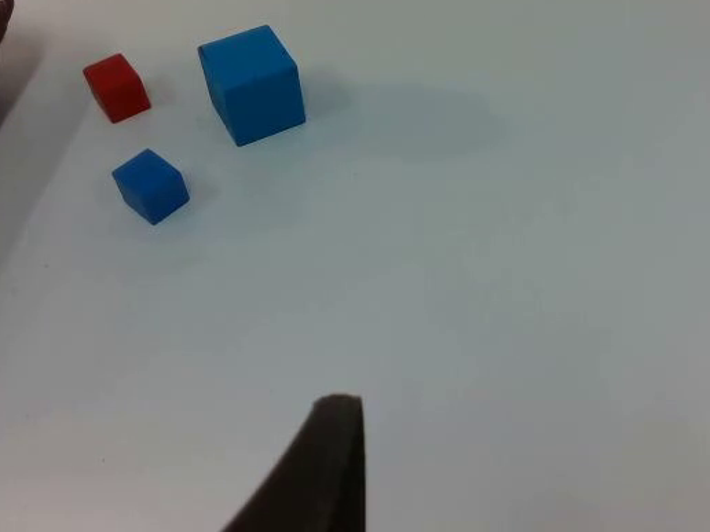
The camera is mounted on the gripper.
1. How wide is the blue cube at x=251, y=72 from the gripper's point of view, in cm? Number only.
5.6
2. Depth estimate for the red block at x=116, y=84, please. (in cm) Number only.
55.1
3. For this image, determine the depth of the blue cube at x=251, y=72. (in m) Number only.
0.518
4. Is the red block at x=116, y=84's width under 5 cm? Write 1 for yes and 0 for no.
1
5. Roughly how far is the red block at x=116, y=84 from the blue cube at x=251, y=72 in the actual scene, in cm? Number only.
9.9
